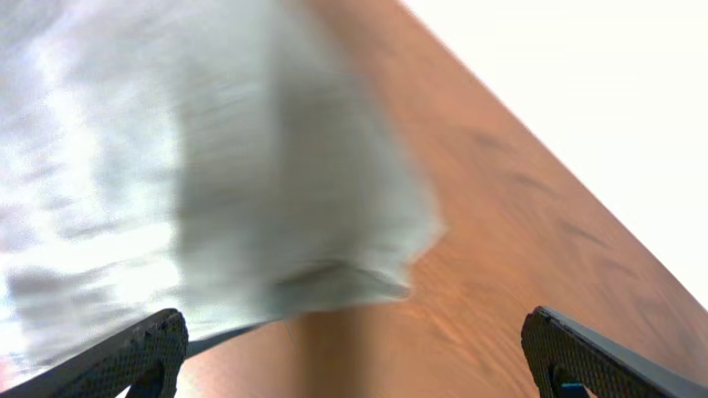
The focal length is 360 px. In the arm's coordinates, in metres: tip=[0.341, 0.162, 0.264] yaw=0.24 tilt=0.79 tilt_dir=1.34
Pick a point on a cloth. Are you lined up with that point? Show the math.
Cloth: pixel (215, 194)
Where the gripper would land, going straight down: (232, 295)
Error right in the image: about -0.025 m
Error up in the image: about 0.096 m
Image right, in the arm's axes = (cos(yaw), sin(yaw)) = (cos(0.24), sin(0.24)) = (0.971, 0.238)
Image up, in the arm's axes = (-sin(yaw), cos(yaw)) = (-0.238, 0.971)
Move = error right * image right + error up * image up = -0.025 * (0.971, 0.238) + 0.096 * (-0.238, 0.971) = (-0.047, 0.087) m
Target = tip + move = (0.341, 0.162) + (-0.047, 0.087) = (0.294, 0.249) m
Length of the move = sqrt((-0.047)^2 + 0.087^2) = 0.099 m
Lined up (within 0.02 m)? 0.099 >= 0.02, so no
